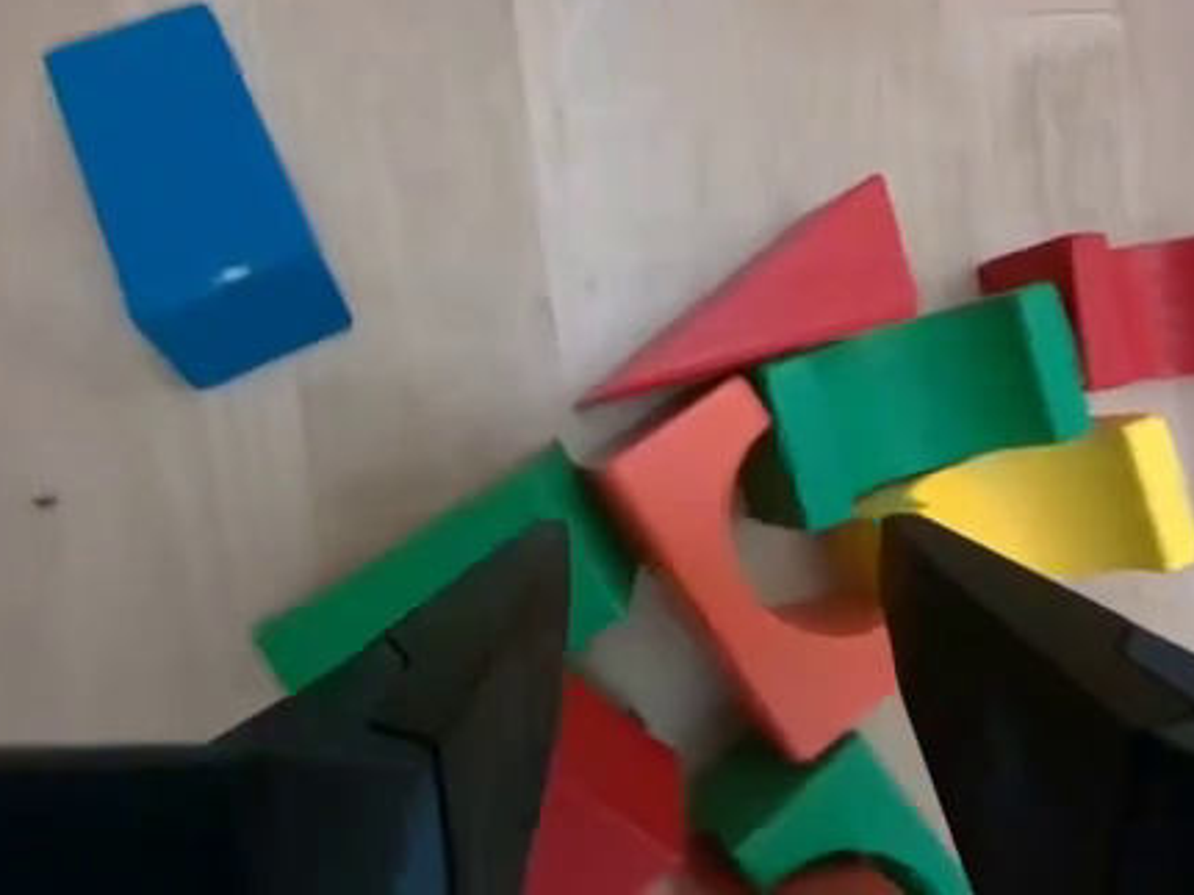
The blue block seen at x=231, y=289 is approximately 3 cm in width.
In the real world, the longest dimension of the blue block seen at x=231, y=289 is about 6 cm.
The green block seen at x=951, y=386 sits 16 cm from the camera.
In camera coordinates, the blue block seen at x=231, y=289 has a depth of 14 cm.
